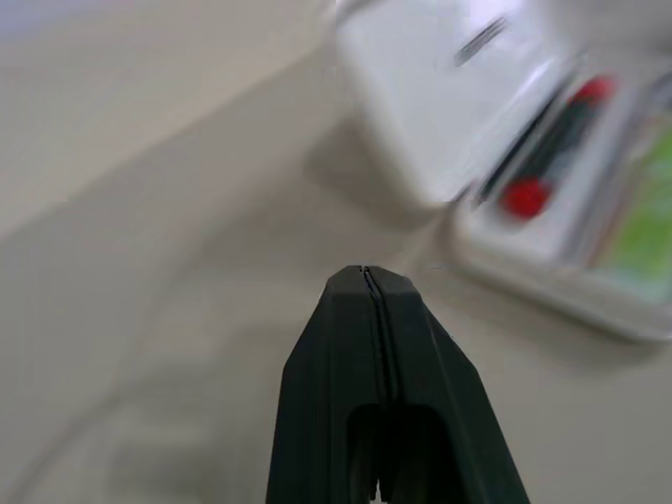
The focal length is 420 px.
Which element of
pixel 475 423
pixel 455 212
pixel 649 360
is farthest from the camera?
pixel 455 212

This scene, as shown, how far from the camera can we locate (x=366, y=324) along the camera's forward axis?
0.07 m

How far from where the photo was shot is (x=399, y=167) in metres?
0.16

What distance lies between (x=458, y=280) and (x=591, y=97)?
136mm

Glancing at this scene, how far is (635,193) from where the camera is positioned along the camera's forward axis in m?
0.17

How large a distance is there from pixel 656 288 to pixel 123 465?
0.599 feet

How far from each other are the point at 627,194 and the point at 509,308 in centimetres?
7.9

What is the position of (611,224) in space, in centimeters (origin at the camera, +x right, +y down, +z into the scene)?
(11.1, -1.2, 16.4)

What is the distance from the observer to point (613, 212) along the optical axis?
0.549ft

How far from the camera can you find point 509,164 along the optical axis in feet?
0.61

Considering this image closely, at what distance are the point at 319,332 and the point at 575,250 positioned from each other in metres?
0.13

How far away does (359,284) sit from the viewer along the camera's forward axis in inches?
3.14

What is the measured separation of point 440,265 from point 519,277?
29 millimetres

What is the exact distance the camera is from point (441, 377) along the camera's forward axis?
61 mm

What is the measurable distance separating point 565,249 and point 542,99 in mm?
94

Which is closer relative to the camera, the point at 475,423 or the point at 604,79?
the point at 475,423

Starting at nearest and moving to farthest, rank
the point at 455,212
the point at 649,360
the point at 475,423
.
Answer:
the point at 475,423
the point at 649,360
the point at 455,212

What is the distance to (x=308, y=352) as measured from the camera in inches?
2.66

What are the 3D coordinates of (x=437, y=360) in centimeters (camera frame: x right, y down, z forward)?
(1.6, 1.7, 6.3)

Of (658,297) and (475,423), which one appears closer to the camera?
(475,423)

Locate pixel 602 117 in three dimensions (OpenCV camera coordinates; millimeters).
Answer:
(136, -69, 207)

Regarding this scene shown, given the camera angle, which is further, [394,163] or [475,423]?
[394,163]

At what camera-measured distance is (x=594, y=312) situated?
0.14 metres
